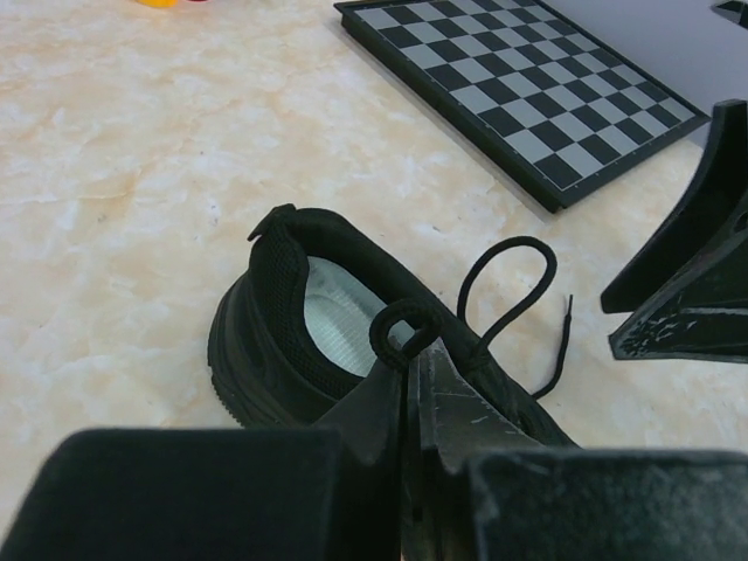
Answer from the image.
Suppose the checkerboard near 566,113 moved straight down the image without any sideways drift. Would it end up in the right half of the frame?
Yes
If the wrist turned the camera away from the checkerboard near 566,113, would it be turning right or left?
Left
